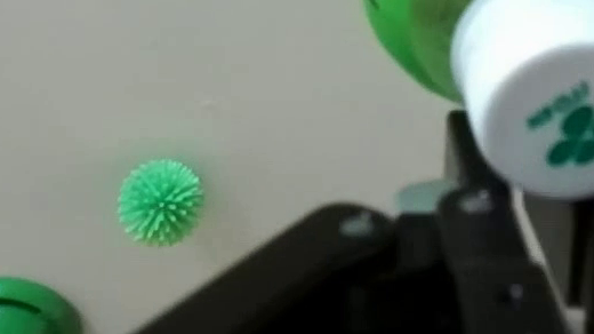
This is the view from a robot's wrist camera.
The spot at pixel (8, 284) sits 17.4in from the camera.
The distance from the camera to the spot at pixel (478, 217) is 4.9in.
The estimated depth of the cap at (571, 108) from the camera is 4.8in.
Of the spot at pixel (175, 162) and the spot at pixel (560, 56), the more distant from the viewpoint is the spot at pixel (175, 162).
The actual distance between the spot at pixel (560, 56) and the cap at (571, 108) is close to 0.4in.
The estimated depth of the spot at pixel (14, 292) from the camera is 17.3in.
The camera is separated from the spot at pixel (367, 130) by 14.8in.
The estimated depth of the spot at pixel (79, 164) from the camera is 15.8in.
